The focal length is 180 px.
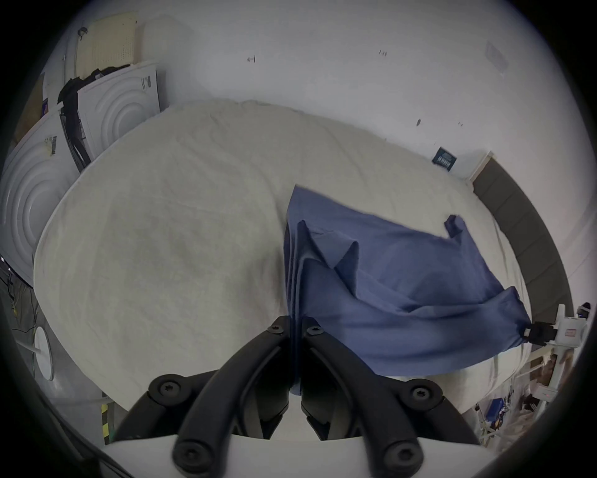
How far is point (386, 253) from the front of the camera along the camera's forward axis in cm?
30.3

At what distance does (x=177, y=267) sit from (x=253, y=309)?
0.13m

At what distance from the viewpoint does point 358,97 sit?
27.80 inches

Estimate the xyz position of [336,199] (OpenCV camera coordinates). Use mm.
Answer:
(82, -86, 366)

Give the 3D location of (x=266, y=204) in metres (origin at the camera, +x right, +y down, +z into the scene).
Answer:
(-0.060, -0.065, 0.316)

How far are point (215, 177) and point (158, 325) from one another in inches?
11.65

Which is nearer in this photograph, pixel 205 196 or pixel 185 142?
pixel 205 196

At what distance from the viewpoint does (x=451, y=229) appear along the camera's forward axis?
40.2cm

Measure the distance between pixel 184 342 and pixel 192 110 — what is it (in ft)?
3.01

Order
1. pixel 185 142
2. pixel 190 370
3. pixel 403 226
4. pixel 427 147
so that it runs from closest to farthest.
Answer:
1. pixel 190 370
2. pixel 403 226
3. pixel 185 142
4. pixel 427 147

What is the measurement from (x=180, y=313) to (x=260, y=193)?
0.815 feet

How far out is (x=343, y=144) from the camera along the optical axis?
0.57 m

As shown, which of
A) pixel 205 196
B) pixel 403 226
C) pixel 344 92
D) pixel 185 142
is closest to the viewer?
pixel 205 196

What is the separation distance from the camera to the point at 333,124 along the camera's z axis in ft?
2.32

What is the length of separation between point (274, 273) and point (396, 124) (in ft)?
3.49

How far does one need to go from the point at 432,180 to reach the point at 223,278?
86.2 centimetres

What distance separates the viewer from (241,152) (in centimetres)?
40.0

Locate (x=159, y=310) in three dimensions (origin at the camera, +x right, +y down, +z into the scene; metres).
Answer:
(-0.192, 0.098, 0.183)

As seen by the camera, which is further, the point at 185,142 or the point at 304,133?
the point at 304,133

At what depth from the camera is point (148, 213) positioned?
0.26m

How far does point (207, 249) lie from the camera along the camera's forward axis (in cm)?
24.8

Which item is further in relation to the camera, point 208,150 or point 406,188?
point 406,188

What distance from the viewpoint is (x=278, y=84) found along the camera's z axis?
70.6 centimetres
